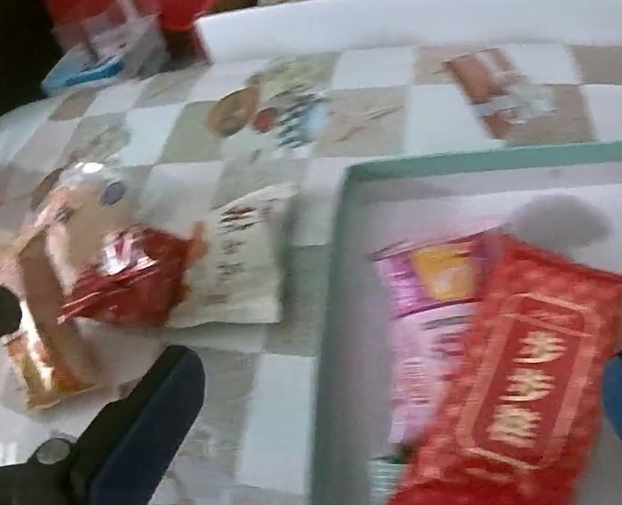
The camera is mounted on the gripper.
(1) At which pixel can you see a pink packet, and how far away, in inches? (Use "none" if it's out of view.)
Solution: column 422, row 323, 7.1 inches
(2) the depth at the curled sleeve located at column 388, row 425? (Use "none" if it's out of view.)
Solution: none
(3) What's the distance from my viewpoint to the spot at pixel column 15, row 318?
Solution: 6.7 inches
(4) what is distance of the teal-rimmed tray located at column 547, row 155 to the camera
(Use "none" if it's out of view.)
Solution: 8.9 inches
